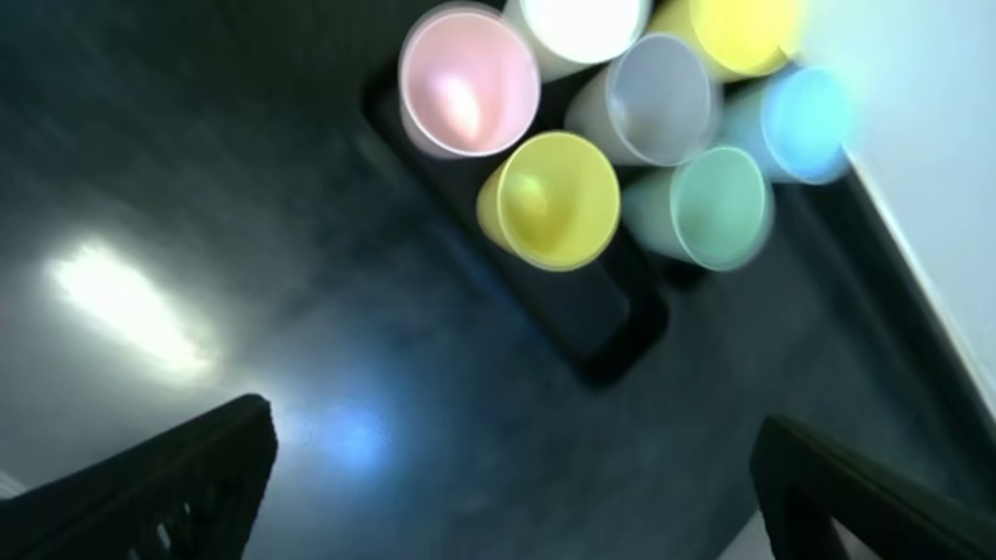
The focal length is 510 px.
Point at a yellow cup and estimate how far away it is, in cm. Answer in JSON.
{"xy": [548, 199], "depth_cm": 34.3}
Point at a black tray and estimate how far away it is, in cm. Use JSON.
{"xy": [596, 305], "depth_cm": 40.2}
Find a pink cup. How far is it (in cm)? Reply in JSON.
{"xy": [469, 80], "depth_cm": 32.0}
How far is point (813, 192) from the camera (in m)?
0.441
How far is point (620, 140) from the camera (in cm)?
30.8
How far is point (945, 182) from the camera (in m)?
0.349
